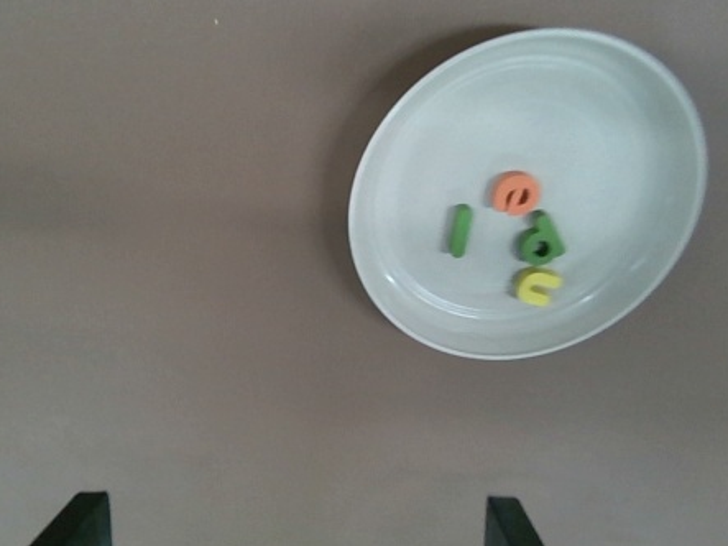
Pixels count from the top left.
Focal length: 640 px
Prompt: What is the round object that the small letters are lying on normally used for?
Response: Serving food

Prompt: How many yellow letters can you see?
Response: Just one

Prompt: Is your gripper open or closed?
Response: Open

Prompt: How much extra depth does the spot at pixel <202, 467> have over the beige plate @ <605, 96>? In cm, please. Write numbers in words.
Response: Twelve centimetres.

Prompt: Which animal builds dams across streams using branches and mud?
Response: A beaver

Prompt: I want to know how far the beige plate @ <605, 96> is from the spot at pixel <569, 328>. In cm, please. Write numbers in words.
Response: Fourteen centimetres.

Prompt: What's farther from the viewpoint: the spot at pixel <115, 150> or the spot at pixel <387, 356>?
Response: The spot at pixel <387, 356>.

